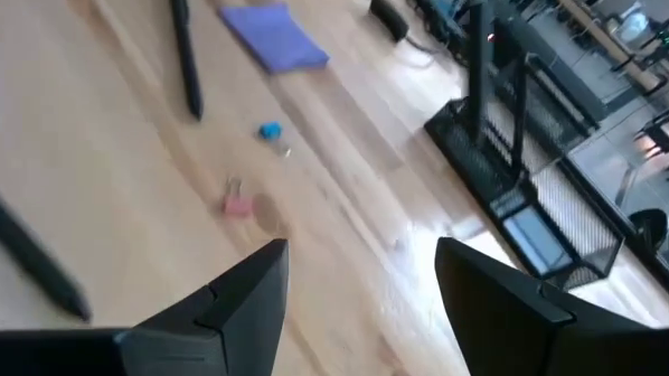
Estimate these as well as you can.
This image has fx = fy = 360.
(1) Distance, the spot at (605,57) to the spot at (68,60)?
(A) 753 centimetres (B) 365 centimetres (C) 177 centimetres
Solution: B
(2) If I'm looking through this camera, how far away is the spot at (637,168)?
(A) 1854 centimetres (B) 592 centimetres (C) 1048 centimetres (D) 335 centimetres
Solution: D
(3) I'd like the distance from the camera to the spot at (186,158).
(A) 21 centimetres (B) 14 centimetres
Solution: A
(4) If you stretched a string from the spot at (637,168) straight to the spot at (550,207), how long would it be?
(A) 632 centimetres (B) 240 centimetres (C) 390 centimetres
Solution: C
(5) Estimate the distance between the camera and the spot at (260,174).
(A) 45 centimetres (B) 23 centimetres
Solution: B
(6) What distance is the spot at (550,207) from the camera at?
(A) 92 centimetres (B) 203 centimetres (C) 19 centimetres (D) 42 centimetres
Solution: D
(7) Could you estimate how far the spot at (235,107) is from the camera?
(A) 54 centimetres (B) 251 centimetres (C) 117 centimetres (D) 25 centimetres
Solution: D
